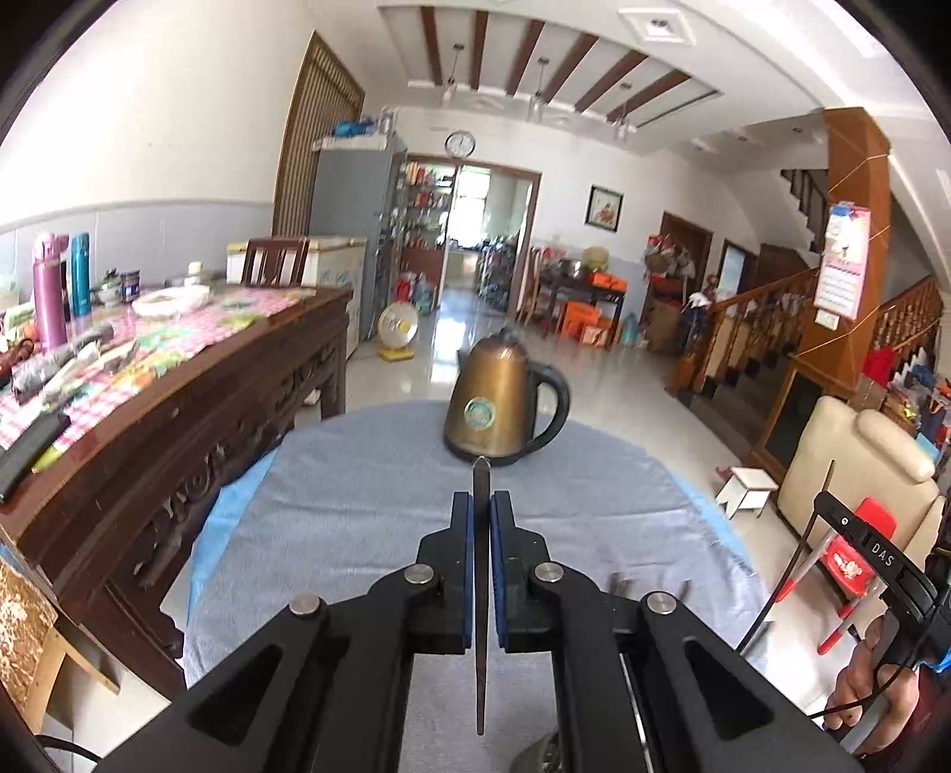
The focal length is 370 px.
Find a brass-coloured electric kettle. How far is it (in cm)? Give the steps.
Location: (493, 406)
Opposite edges: (497, 465), (521, 345)
Size in pixels = √((521 - 497)² + (465 - 345)²) = 122 px
Real size ≈ 21.3 cm
Depth = focal length · real size / size in pixels = 370 · 21.3 / 122 = 64.6 cm
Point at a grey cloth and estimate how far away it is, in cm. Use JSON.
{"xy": [348, 497], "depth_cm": 50.7}
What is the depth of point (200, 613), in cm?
25.9
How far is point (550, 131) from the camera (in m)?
3.57
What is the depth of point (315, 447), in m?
0.60
